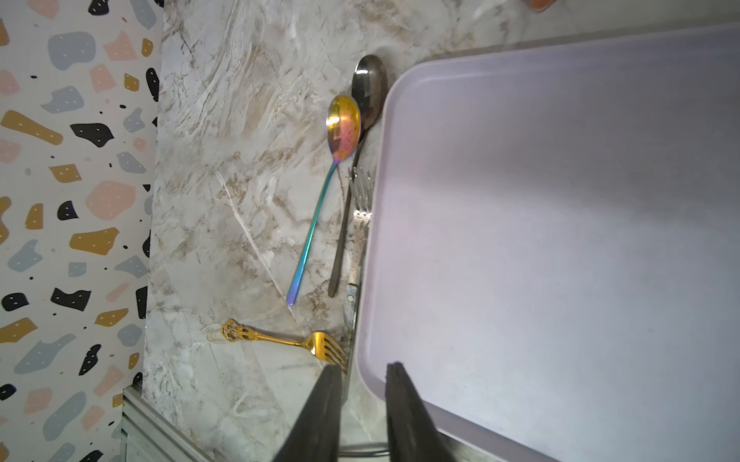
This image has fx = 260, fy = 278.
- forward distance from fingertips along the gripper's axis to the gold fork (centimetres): 12.8
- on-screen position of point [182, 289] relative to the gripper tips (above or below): above
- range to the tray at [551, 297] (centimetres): 18.0
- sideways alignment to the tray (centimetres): right by 12.9
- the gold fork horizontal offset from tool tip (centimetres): left by 4.8
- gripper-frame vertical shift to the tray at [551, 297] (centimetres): down by 3.2
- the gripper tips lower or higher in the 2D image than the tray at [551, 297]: lower
